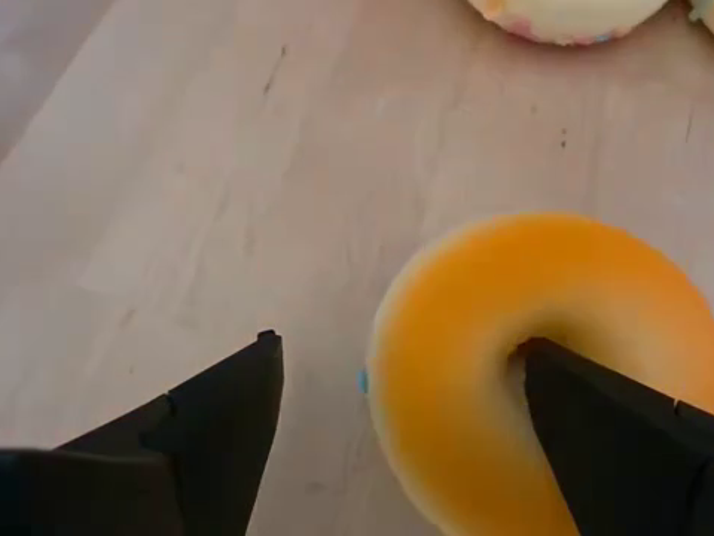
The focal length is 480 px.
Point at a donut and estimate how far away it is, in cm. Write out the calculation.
Location: (549, 276)
Edge pixels: (391, 466), (677, 269)
Apparent span = sqrt((677 - 391)^2 + (466 - 269)^2) = 347 px
True span: about 8.2 cm
Distance from the camera = focal length * true span / apparent span = 480 * 8.2 / 347 = 11.3 cm
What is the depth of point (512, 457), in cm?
10.2
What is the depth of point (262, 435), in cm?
9.1
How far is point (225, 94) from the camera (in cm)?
17.3
